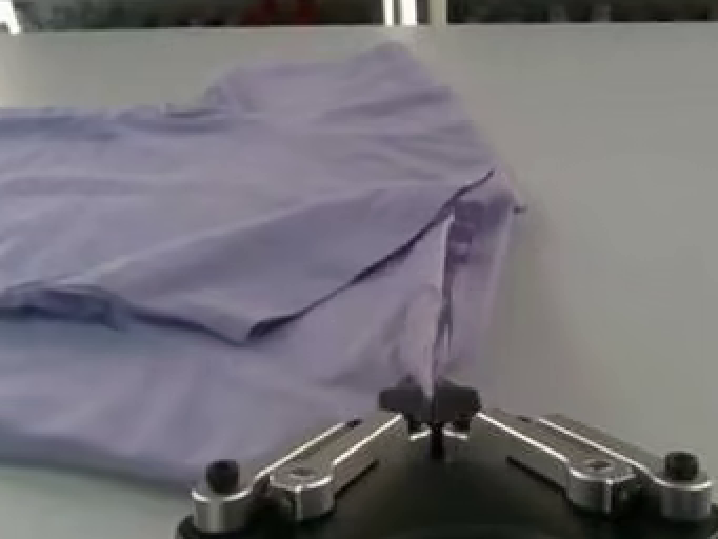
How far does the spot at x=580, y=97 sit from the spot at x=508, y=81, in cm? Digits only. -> 5.9
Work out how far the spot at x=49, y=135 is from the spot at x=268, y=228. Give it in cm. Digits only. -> 23.7
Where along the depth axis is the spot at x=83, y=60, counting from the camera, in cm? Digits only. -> 63.1
